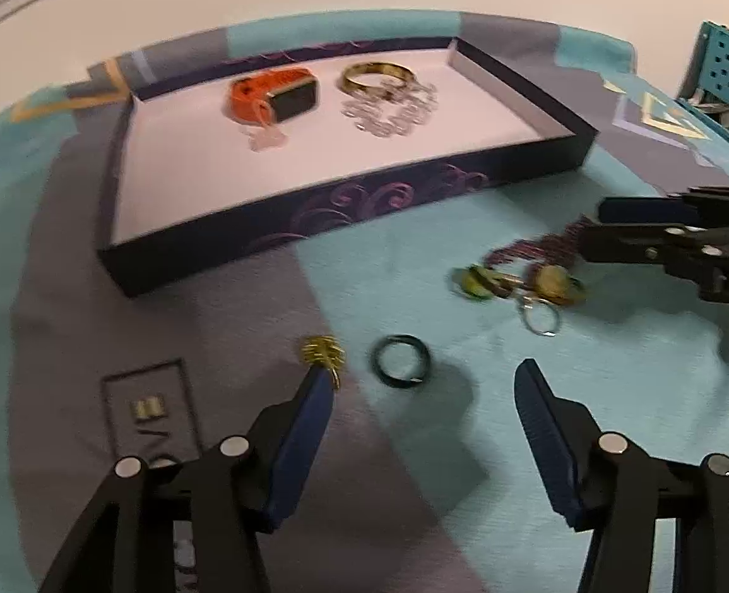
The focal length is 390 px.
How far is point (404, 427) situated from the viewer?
131 mm

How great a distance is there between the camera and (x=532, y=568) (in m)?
0.097

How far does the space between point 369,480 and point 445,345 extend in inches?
2.40

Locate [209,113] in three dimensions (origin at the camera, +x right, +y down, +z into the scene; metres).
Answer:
(-0.120, -0.132, 0.250)

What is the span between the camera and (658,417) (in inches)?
4.95

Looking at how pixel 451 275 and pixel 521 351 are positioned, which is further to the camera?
pixel 451 275

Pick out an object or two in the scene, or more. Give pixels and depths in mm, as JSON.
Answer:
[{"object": "bed cover", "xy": [610, 400], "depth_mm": 133}, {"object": "gold charm", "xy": [322, 352], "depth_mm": 144}]

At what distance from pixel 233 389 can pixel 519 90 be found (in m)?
0.289

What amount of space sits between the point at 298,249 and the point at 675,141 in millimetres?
386

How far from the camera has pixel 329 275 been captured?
170 mm

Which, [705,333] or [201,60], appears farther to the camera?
[201,60]

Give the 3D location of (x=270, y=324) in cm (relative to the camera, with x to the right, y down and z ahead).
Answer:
(-3.8, 1.2, 15.5)

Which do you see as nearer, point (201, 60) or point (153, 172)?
point (153, 172)

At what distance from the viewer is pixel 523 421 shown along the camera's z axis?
0.104 meters

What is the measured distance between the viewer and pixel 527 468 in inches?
4.71

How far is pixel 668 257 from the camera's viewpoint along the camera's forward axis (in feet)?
0.402

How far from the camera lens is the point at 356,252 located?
0.178 meters

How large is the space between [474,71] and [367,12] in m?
0.133
